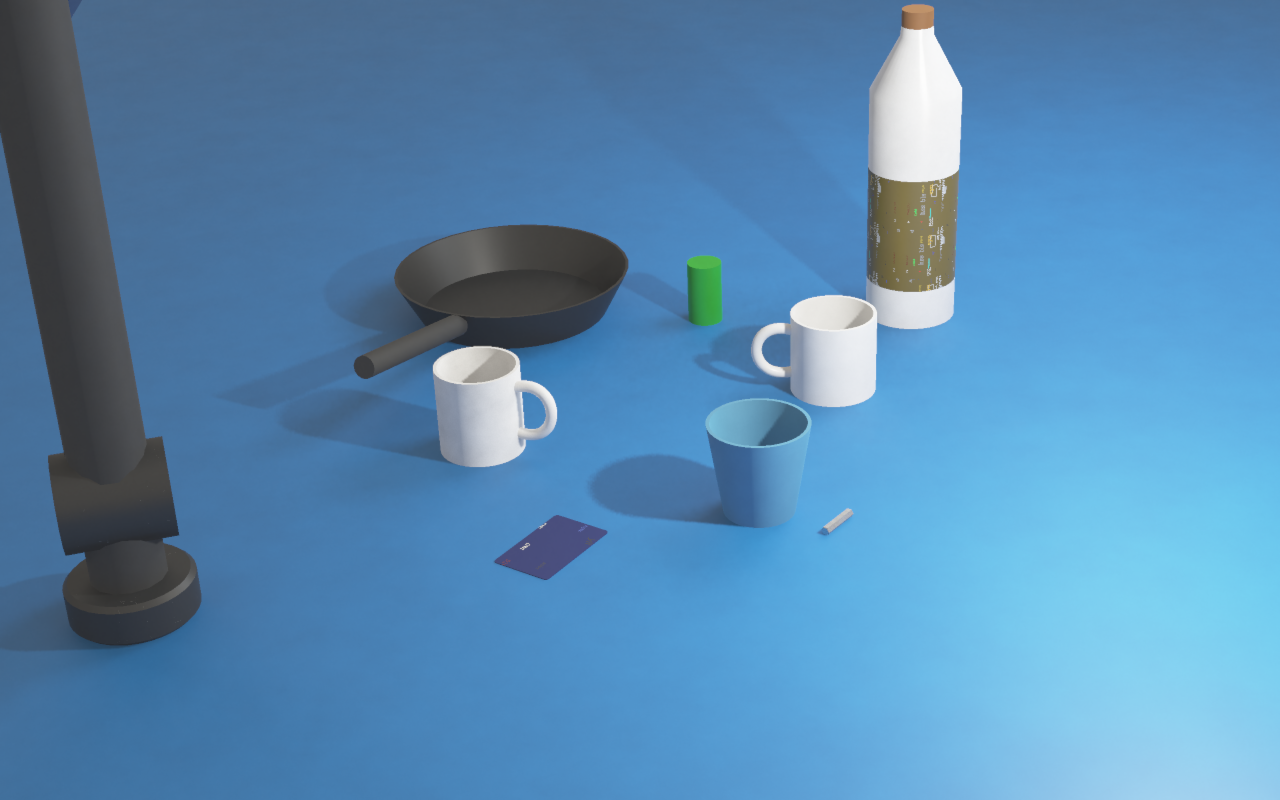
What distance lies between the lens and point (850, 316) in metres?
1.796

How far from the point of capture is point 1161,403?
174.1 cm

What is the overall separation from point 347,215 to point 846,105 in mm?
696

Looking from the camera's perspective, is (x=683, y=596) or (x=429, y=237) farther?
(x=429, y=237)

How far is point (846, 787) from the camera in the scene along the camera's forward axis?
127.4 cm

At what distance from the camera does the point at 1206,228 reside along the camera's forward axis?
2.101 meters

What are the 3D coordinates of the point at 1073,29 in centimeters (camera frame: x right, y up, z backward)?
(62.9, 53.7, -278.1)

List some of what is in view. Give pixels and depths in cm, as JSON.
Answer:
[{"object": "pan", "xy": [502, 287], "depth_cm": 202.2}, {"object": "mug", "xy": [485, 406], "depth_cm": 165.8}]

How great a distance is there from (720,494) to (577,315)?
0.367 meters

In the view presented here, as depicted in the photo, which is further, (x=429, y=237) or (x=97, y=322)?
(x=429, y=237)

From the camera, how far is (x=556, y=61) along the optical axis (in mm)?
2740

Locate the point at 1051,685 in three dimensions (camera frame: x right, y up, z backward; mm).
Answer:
(293, -203, -1366)

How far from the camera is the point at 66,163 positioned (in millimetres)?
1313

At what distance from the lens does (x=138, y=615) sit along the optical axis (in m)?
1.443

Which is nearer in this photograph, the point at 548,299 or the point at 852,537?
the point at 852,537

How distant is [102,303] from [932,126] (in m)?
0.816

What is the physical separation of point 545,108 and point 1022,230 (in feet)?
2.397

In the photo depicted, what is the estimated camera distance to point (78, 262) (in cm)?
134.1
